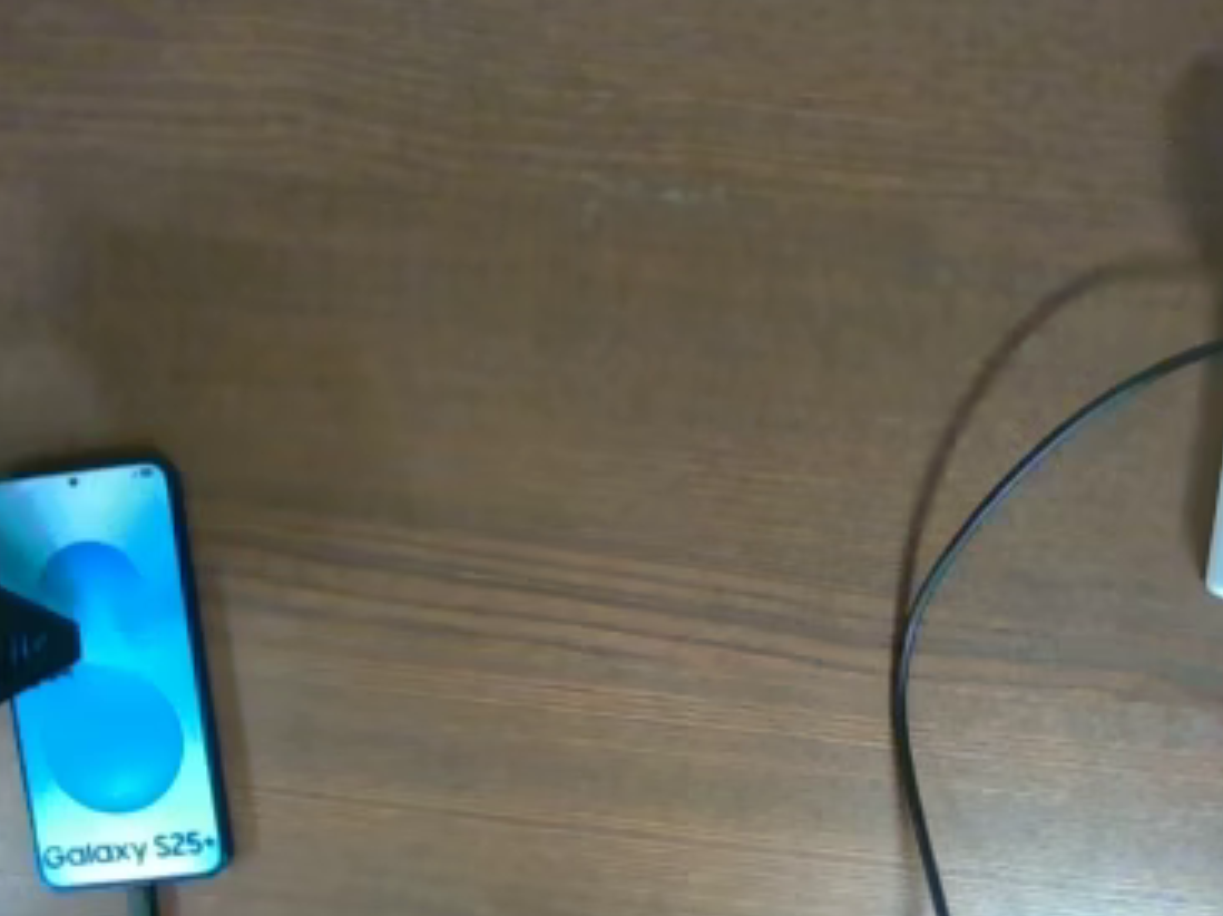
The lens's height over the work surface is 16.0 inches.
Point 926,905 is 0.0 inches above the work surface.
